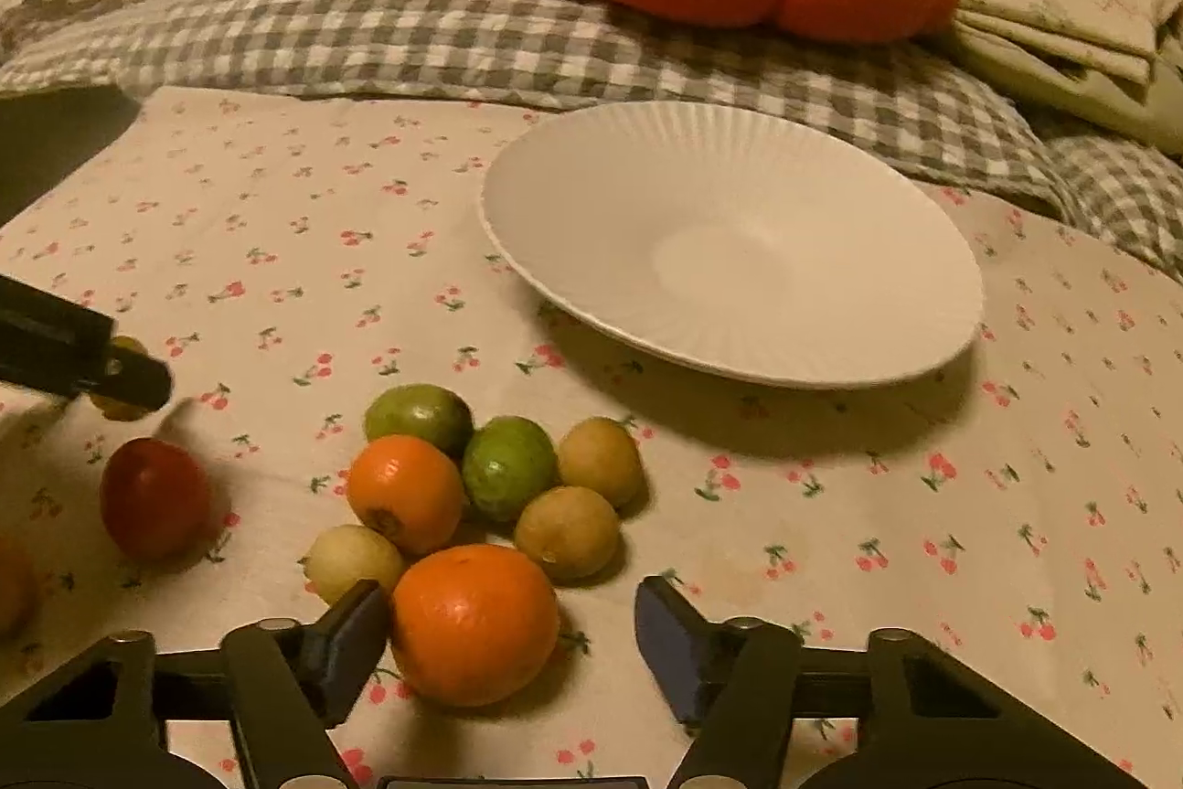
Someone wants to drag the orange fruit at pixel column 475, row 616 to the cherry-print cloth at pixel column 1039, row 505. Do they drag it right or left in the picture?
Right
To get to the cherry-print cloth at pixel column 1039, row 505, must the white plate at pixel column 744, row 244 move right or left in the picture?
Right
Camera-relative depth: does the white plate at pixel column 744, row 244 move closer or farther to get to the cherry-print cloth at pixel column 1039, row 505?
Closer
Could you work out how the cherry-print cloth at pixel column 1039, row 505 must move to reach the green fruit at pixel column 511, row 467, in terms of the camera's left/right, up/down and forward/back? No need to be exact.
Left by 20cm, up by 2cm, back by 1cm
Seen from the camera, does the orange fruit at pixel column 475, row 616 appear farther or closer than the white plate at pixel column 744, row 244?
Closer
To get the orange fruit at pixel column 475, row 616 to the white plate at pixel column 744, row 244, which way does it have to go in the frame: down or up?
Up
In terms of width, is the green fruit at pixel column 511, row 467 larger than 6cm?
No
